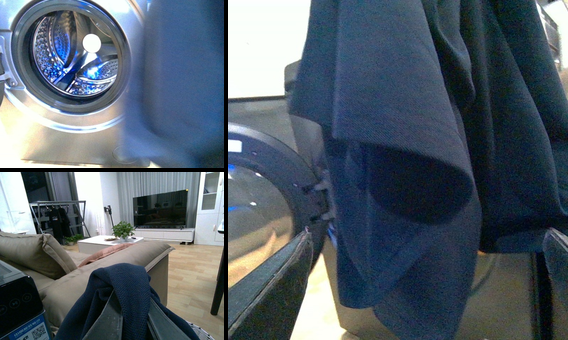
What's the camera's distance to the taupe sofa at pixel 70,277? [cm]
59.8 cm
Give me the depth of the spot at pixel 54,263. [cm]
70.0 cm
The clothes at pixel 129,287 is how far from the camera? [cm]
7.2 cm
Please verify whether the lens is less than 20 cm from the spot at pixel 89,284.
yes
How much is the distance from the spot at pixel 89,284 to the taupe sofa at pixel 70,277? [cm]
52.5 cm
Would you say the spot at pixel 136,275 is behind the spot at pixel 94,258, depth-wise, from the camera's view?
no
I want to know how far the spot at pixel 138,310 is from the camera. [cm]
6.6 cm
